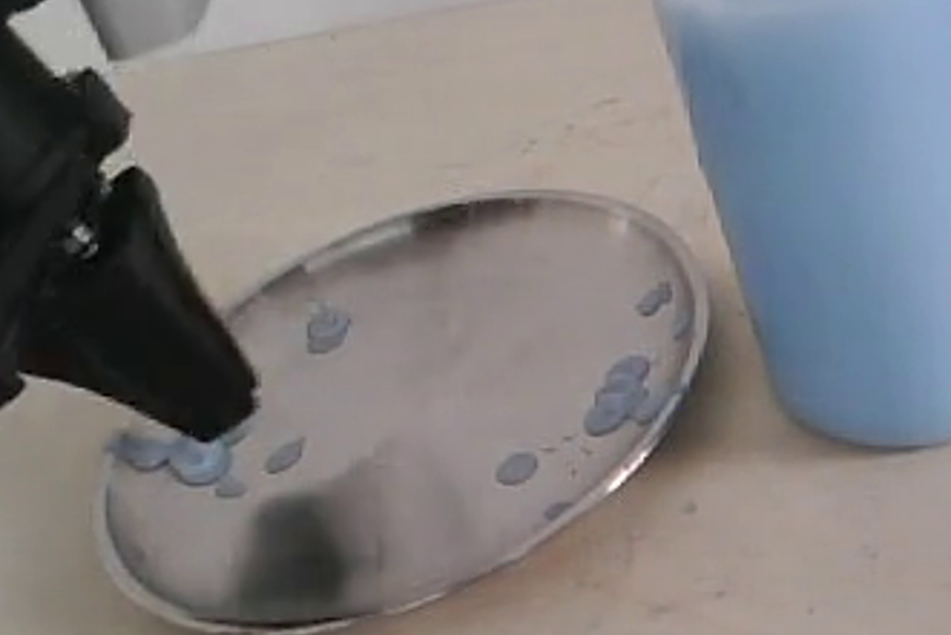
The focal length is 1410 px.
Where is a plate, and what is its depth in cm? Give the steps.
Location: (475, 363)
Opposite edges: (103, 562), (697, 265)
Apparent size = √((697 - 103)² + (562 - 265)²) = 664 px
Actual size ≈ 20.6 cm
Depth = focal length · actual size / apparent size = 1410 · 20.6 / 664 = 43.7 cm
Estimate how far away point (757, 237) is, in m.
0.36
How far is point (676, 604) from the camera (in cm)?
36.8
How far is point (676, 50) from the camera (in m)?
0.33
